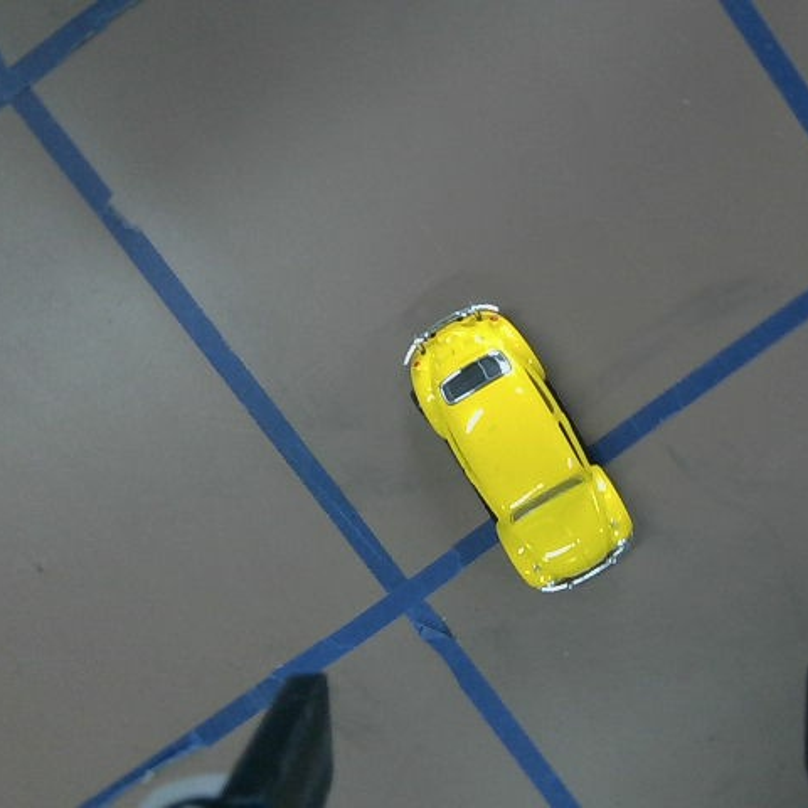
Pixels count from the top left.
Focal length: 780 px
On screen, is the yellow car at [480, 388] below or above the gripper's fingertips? above
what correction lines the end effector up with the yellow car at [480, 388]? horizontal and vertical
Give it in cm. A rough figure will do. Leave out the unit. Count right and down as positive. (-2, -5)
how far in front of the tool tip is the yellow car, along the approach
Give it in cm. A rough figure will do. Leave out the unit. 12
